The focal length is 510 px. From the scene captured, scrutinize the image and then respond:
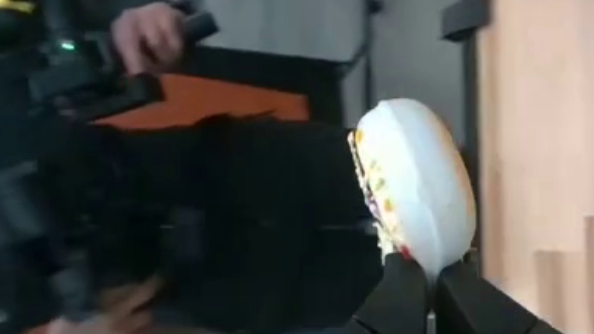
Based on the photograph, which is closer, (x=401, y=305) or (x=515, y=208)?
(x=401, y=305)

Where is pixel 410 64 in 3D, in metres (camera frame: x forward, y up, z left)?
(1.903, 0.391, -0.439)

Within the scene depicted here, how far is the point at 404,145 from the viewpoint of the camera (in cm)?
9.8

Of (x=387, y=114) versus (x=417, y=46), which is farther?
(x=417, y=46)

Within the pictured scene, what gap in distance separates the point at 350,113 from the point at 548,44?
1.983 meters

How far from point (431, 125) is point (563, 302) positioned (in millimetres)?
293

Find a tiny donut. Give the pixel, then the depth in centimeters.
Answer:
[417,200], 9.3 centimeters

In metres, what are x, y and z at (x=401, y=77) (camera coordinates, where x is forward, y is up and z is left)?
(1.957, 0.352, -0.414)

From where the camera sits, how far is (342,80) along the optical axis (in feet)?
7.694

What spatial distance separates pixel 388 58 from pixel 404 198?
80.09 inches

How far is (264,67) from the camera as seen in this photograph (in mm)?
2183

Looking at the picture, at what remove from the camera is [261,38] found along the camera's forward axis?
3179mm

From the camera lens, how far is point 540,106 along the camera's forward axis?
351 mm

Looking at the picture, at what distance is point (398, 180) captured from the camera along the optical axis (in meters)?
0.096

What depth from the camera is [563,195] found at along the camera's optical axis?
0.329 meters

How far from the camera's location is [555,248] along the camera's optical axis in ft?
1.096

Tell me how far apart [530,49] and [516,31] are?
0.021 metres

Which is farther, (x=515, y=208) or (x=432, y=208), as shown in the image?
(x=515, y=208)
